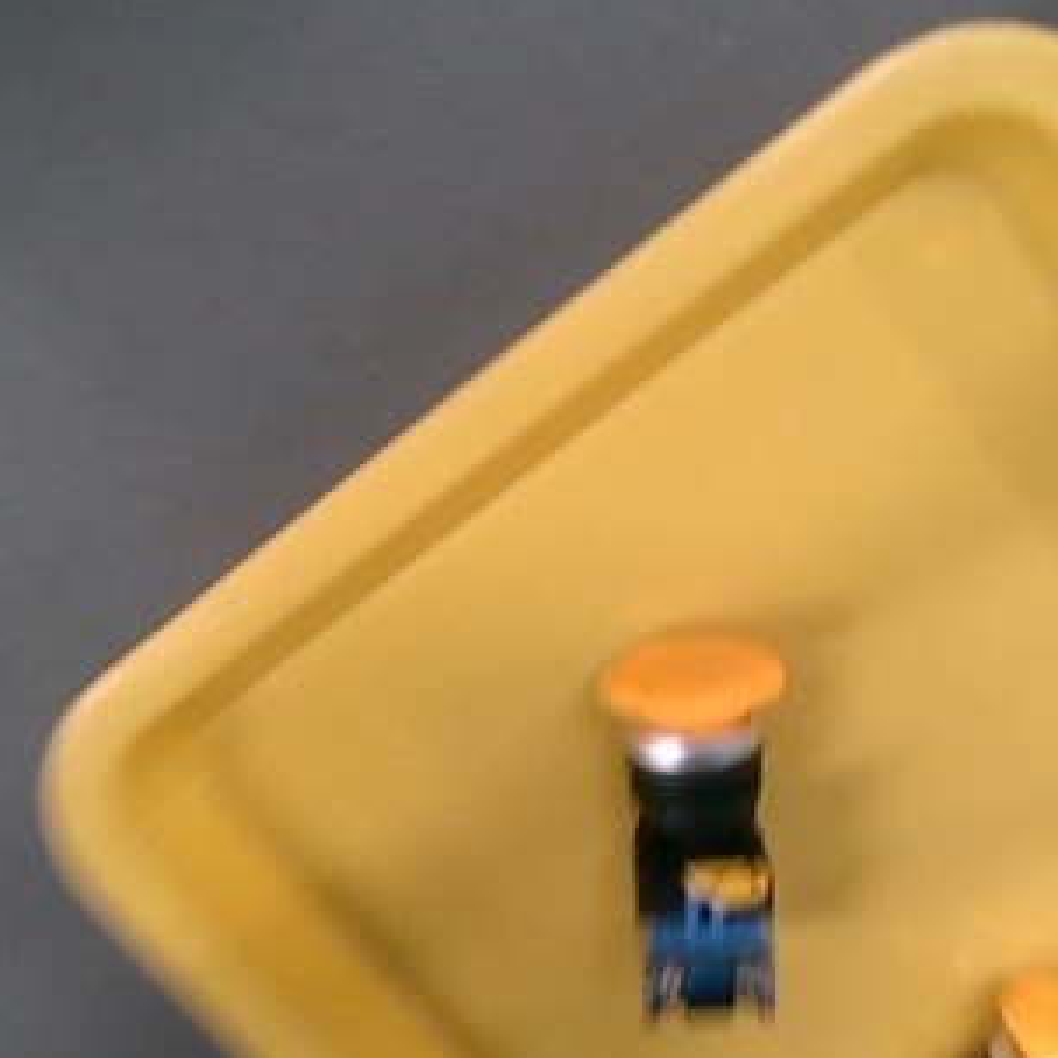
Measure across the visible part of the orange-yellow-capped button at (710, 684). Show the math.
Actual size ≈ 3.9 cm
Endpoints: (598, 684), (783, 684)
Size in pixels = 783 - 598 = 185 px
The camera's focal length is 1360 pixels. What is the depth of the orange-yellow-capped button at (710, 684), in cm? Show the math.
Depth = focal length · actual size / size in pixels = 1360 · 3.9 / 185 = 28.7 cm
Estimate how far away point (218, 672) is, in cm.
28.7
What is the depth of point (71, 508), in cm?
30.6
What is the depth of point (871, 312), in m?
0.280
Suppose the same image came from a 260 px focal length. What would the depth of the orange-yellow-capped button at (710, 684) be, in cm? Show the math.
Depth = focal length · actual size / size in pixels = 260 · 3.9 / 185 = 5.5 cm
